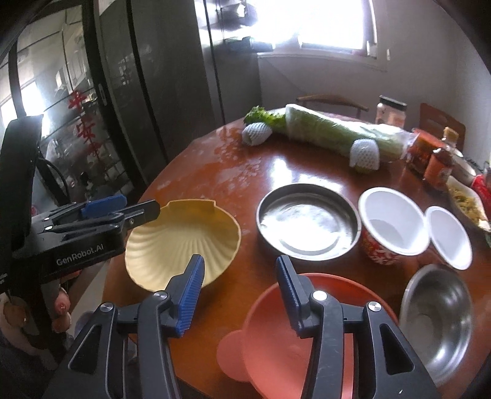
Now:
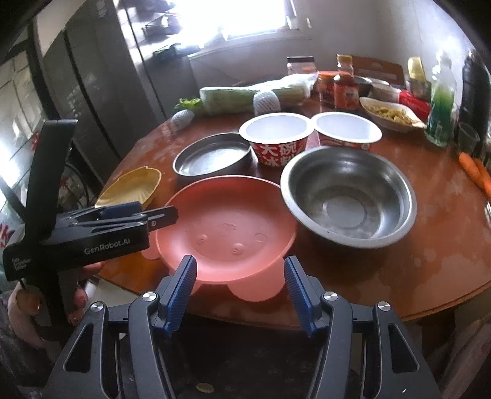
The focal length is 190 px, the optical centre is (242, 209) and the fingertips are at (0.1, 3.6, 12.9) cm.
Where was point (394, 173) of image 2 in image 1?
[468, 322]
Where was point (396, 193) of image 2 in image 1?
[459, 338]
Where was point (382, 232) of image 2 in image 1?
[436, 364]
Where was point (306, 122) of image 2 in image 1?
[421, 219]
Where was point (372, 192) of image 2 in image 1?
[446, 323]
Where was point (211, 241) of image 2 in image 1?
[305, 357]
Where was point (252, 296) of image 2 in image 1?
out of view
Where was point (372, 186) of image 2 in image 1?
[449, 319]
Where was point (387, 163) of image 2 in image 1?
[470, 307]
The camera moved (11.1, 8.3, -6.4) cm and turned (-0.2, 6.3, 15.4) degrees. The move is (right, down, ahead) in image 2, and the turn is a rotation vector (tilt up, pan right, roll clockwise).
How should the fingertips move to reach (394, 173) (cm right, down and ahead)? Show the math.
Same point in image 1: (468, 322)
Lens distortion: too large to triangulate
Estimated depth ≈ 15.9 cm
Right of the camera ≈ 17.1 cm
Down from the camera ≈ -4.0 cm
Offset = (right, down, depth) − fingertips = (17.1, -4.0, 15.9) − (0.1, 3.6, 12.9) = (17.0, -7.6, 3.0) cm
Would closing now pinch that exact spot? no
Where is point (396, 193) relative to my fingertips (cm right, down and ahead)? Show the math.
Same point in image 1: (459, 338)
Lens distortion: too large to triangulate
Estimated depth ≈ 15.6 cm
Right of the camera ≈ 16.9 cm
Down from the camera ≈ -1.7 cm
Offset = (right, down, depth) − fingertips = (16.9, -1.7, 15.6) − (0.1, 3.6, 12.9) = (16.8, -5.3, 2.7) cm
Would closing now pinch that exact spot? no
